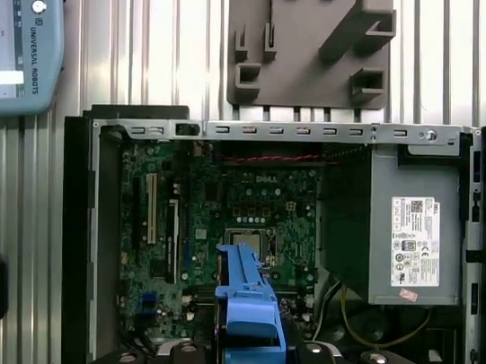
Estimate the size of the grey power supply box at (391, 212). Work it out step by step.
Actual span ≈ 13.8 cm
Edges: (391, 145), (391, 304)
Span in pixels = 304 − 145 = 159 px
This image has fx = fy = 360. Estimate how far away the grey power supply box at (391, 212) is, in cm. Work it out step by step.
Depth = focal length × actual span ÷ span in pixels = 360 × 13.8 ÷ 159 = 31.2 cm
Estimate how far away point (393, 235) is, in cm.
30.6
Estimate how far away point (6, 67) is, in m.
0.422
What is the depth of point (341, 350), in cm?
44.5
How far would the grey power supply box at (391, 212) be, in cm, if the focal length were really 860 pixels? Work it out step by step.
Depth = focal length × actual span ÷ span in pixels = 860 × 13.8 ÷ 159 = 74.6 cm
